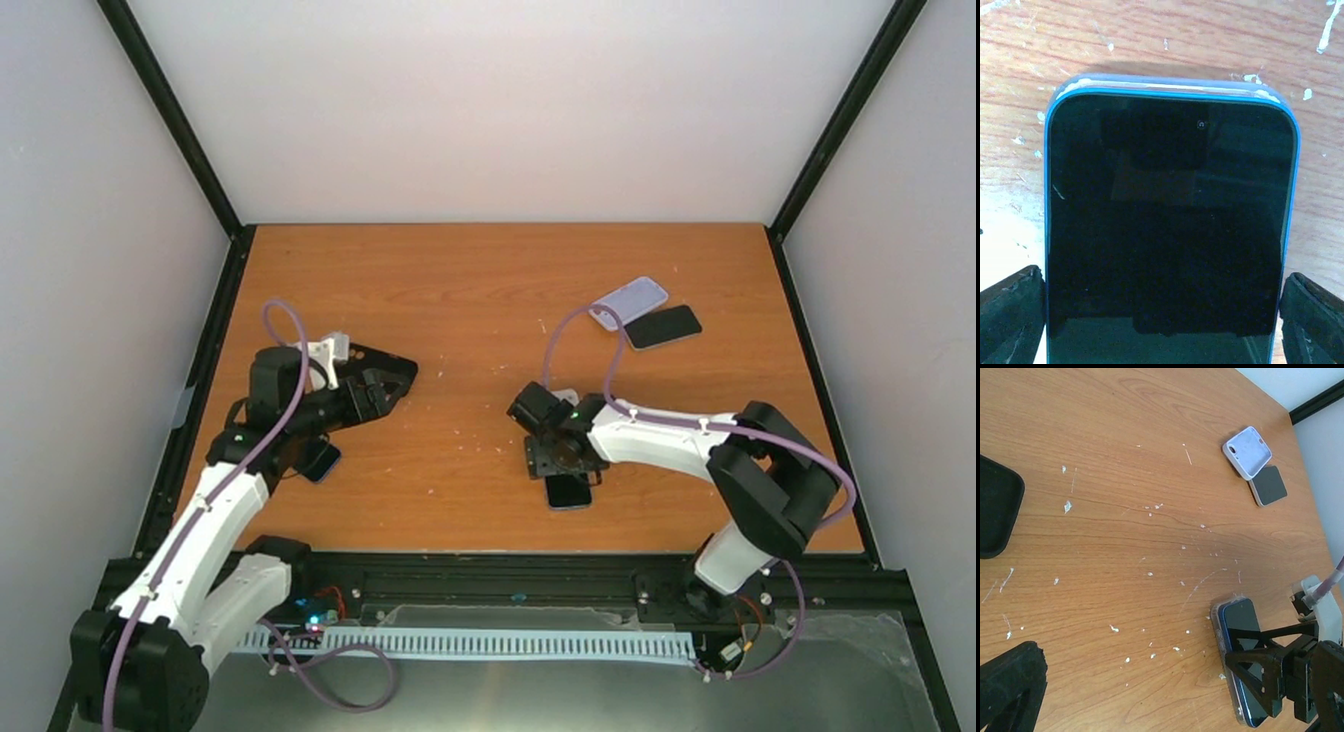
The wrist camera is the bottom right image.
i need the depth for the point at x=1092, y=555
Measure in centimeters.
I'd say 28.1cm.
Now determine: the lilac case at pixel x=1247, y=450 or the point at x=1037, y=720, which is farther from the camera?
The lilac case at pixel x=1247, y=450.
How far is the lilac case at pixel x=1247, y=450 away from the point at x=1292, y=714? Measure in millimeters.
About 450mm.
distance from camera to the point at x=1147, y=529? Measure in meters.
Roughly 0.338m.
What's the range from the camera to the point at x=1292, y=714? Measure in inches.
Roughly 17.0in from the viewpoint.
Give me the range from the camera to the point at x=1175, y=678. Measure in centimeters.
Roughly 30.6cm.
